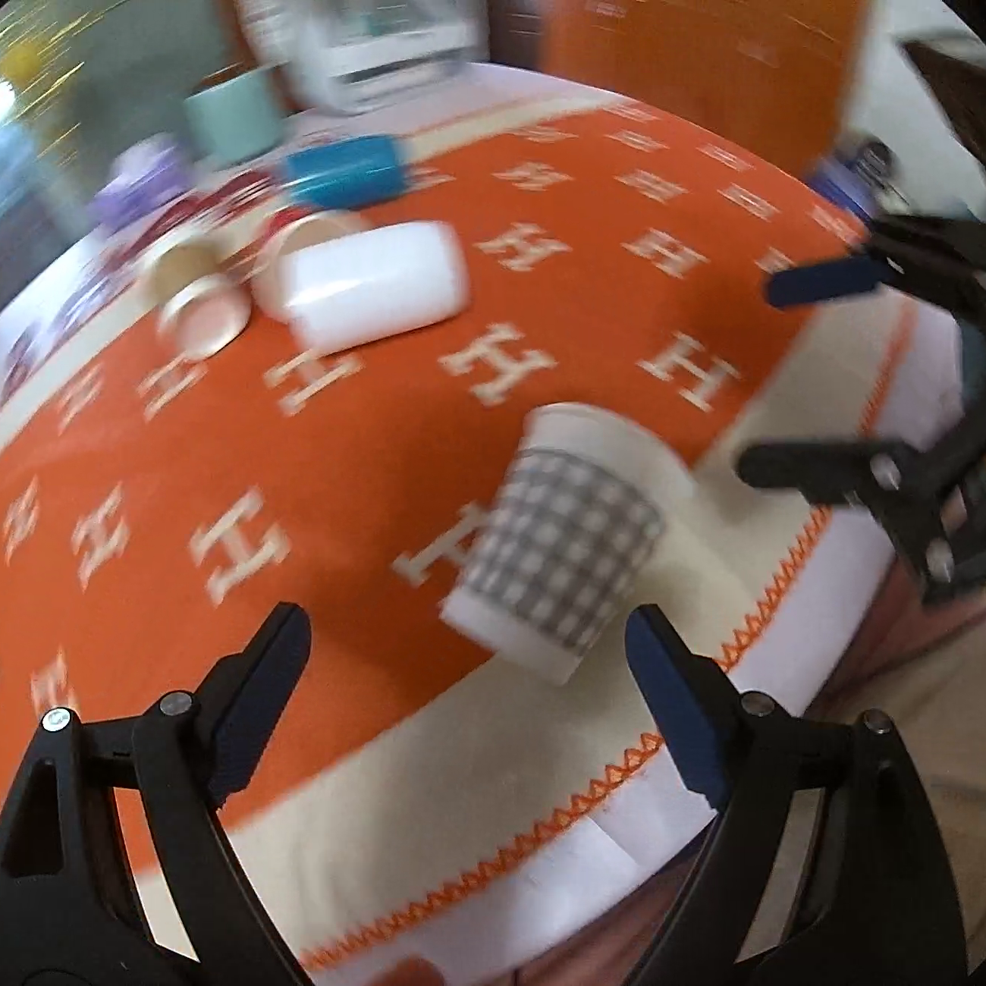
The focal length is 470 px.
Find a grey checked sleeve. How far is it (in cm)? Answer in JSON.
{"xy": [561, 543], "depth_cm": 14.5}
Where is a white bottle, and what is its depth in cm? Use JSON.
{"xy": [372, 284], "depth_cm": 23.2}
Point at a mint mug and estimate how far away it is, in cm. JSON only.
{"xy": [231, 120], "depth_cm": 39.4}
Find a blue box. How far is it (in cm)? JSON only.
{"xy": [344, 171], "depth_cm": 31.0}
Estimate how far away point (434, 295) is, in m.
0.243
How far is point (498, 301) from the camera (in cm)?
28.3
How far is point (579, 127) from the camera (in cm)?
42.1
